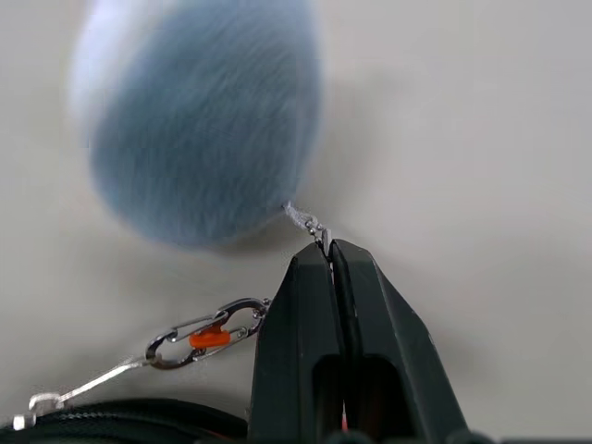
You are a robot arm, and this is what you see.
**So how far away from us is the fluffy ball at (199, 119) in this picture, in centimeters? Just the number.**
8.1

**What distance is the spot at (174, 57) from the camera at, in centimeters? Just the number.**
8.2

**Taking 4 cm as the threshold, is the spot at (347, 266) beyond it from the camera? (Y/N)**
Y

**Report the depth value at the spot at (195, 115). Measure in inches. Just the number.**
3.2

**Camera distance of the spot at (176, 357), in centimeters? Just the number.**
10.8

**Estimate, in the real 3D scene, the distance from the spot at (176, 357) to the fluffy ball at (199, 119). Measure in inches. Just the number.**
2.8

